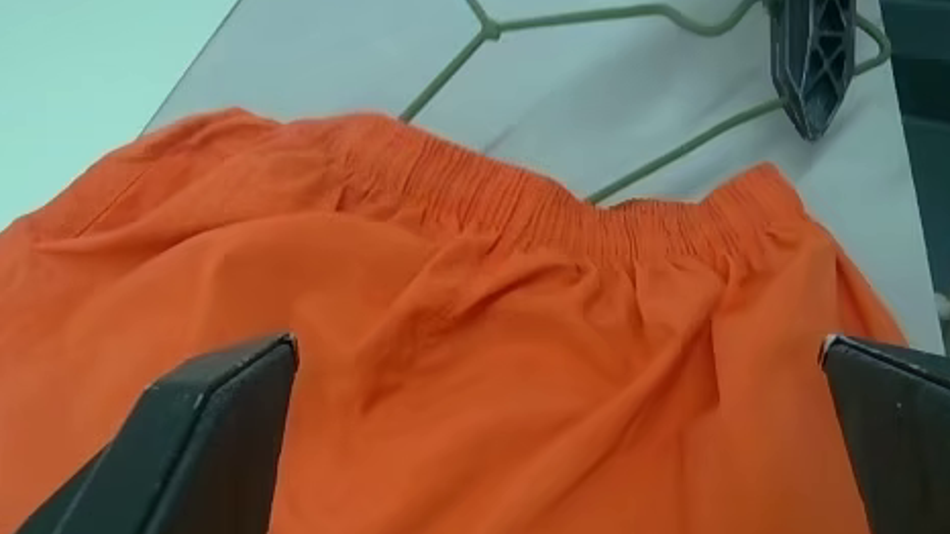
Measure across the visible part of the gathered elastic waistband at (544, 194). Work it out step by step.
Physical size ~ 17.6 cm
Opposite edges: (341, 169), (782, 225)
Apparent size = sqrt((782 - 341)**2 + (225 - 169)**2) = 445 px
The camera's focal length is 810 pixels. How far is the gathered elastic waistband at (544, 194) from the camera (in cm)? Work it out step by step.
Distance = focal length * physical size / apparent size = 810 * 17.6 / 445 = 32.0 cm
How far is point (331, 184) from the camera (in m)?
0.334
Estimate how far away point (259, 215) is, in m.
0.321
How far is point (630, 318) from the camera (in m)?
0.285
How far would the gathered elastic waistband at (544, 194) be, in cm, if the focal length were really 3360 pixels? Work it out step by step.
Distance = focal length * physical size / apparent size = 3360 * 17.6 / 445 = 132.9 cm
